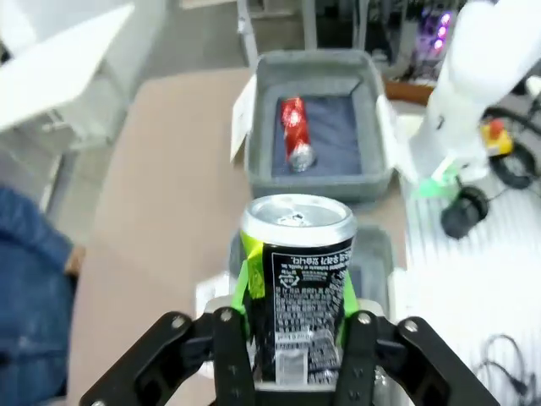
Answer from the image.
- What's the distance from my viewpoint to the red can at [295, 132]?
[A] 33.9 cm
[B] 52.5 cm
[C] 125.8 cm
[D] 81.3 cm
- [B] 52.5 cm
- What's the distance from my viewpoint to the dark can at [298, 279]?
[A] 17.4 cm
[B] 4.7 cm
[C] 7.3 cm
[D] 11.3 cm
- [D] 11.3 cm
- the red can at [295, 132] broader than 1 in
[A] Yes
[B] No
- [A] Yes
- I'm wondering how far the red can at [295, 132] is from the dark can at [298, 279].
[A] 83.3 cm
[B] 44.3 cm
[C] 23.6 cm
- [B] 44.3 cm
